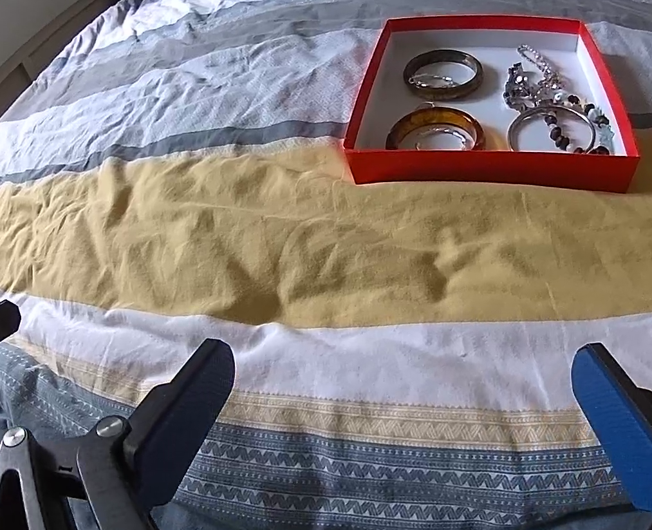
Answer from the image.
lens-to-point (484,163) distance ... 0.23 meters
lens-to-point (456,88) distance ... 0.30 meters
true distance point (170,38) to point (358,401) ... 0.71 meters
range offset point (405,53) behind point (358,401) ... 0.17 meters
